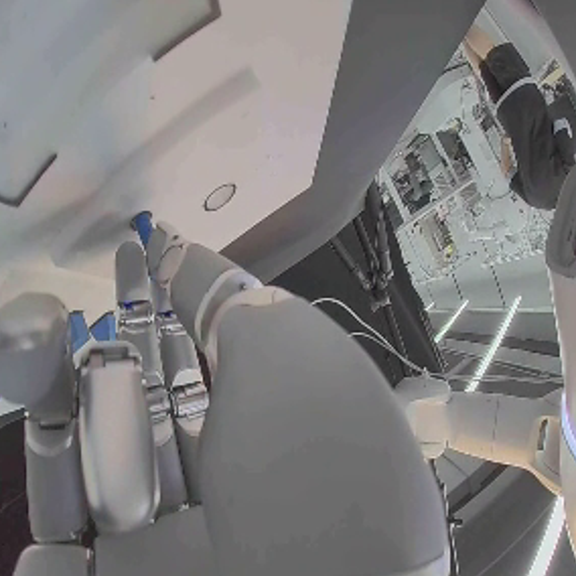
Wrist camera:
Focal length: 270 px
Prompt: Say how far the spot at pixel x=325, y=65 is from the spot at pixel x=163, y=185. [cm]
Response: Around 9.2 centimeters

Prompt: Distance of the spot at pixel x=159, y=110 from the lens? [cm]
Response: Around 8.2 centimeters

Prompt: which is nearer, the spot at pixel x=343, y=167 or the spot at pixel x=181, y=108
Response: The spot at pixel x=181, y=108

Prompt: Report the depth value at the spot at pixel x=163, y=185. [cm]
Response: Around 11.5 centimeters

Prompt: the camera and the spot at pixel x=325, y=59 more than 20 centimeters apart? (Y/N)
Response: N

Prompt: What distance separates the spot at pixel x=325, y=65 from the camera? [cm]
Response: Around 12.4 centimeters

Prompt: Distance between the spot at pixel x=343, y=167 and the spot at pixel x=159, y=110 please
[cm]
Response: Around 23.3 centimeters

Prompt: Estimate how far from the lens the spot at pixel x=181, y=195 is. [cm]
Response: Around 13.3 centimeters

